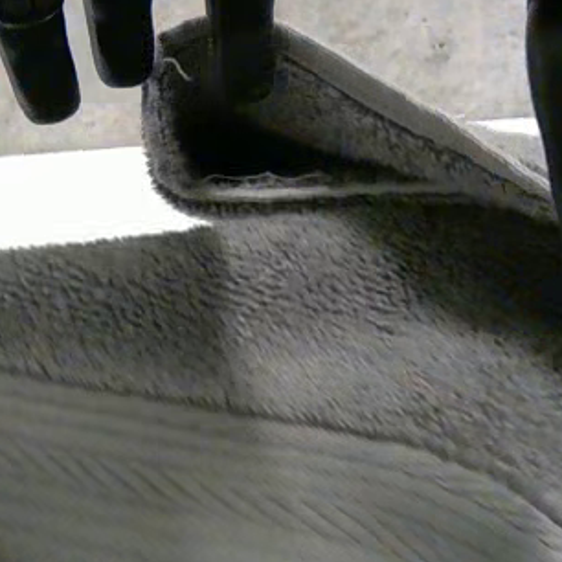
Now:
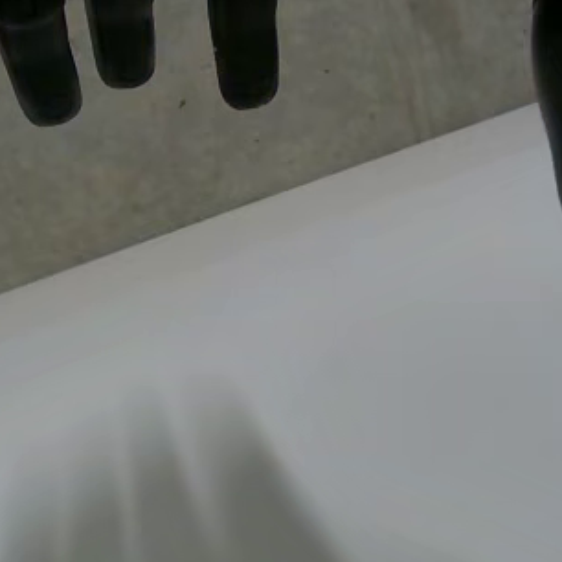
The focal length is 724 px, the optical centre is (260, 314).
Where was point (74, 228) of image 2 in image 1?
out of view
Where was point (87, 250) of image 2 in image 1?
out of view
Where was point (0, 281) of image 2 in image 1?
out of view
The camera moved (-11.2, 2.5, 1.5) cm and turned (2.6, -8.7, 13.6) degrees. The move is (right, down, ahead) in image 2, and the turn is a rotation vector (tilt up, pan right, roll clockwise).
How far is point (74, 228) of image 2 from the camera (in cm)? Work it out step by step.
Same point in image 1: out of view, so can't triangulate
Estimated depth ≈ 61.3 cm
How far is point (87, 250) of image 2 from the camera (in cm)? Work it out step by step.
Same point in image 1: out of view, so can't triangulate
Estimated depth ≈ 61.9 cm
